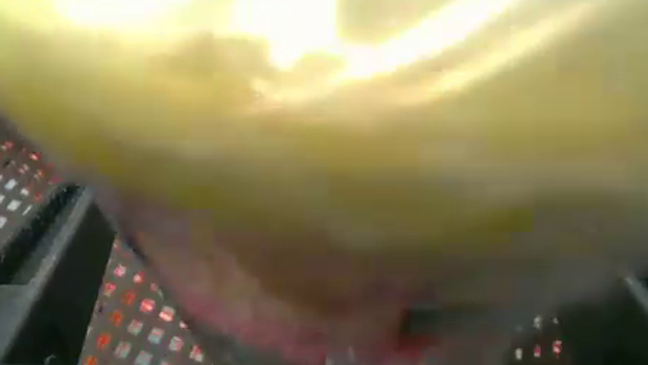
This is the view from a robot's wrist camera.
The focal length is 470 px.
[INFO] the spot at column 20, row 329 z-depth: 7.0 centimetres.
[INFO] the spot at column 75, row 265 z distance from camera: 8.9 centimetres.
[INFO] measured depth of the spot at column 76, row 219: 9.0 centimetres.
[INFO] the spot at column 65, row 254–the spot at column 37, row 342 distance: 1.6 centimetres.
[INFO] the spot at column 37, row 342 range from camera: 7.5 centimetres.
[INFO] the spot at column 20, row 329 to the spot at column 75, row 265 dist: 2.0 centimetres.
